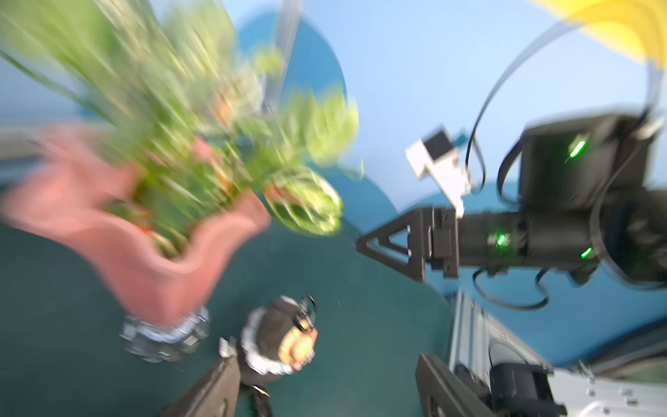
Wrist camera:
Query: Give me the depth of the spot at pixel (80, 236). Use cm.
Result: Approx. 13.6 centimeters.
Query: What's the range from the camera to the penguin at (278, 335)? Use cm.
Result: Approx. 27.3 centimeters.
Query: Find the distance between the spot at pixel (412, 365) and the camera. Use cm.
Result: Approx. 8.0 centimeters.
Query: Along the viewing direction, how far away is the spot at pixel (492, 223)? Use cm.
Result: Approx. 22.5 centimeters.
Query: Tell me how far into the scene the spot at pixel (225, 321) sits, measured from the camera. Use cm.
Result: Approx. 32.2 centimeters.
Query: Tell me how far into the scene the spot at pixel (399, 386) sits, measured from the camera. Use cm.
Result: Approx. 36.7 centimeters.
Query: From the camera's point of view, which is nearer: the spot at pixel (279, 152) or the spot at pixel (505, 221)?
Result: The spot at pixel (279, 152).
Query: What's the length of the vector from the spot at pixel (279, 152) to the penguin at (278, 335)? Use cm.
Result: Approx. 20.8 centimeters.
